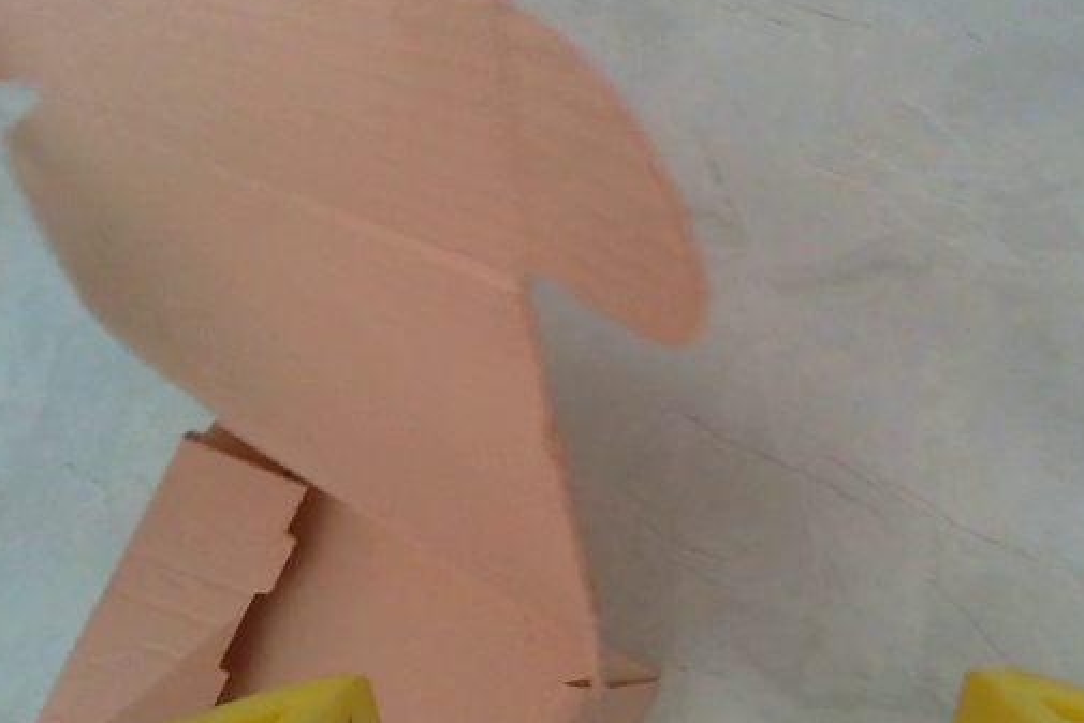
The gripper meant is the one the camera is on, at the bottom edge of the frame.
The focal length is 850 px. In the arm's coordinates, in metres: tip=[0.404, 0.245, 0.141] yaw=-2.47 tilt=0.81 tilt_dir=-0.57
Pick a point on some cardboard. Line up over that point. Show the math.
Cardboard: pixel (301, 172)
Where the gripper would land: (831, 681)
Gap right in the picture ≈ -0.060 m
Gap up in the picture ≈ 0.081 m
Picture right, in the arm's axes = (cos(yaw), sin(yaw)) = (cos(-2.47), sin(-2.47)) = (-0.783, -0.622)
Picture up, in the arm's axes = (-sin(yaw), cos(yaw)) = (0.622, -0.783)
Move = gap right × picture right + gap up × picture up = -0.060 × (-0.783, -0.622) + 0.081 × (0.622, -0.783) = (0.097, -0.026) m
Goal = tip + move = (0.404, 0.245) + (0.097, -0.026) = (0.501, 0.219) m
Distance to move = √(0.097² + (-0.026)²) = 0.100 m
Already lined up (within 0.02 m)? 0.100 ≥ 0.02, so no
